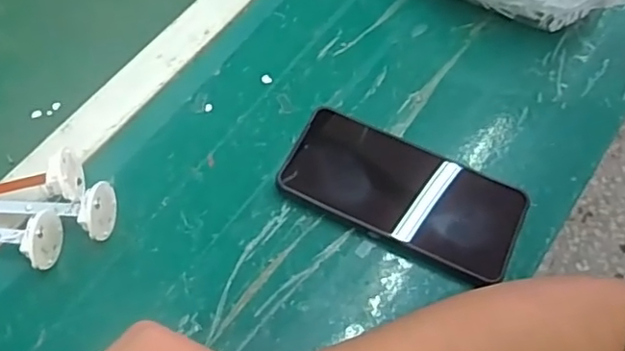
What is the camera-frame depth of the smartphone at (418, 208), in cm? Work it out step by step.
Edges: (292, 149), (515, 244)
Physical span across the view ≈ 16.9 cm
Span in pixels = √((515 - 292)² + (244 - 149)²) = 242 px
Focal length ≈ 600 px
Depth = focal length × physical span / span in pixels = 600 × 16.9 / 242 = 41.9 cm
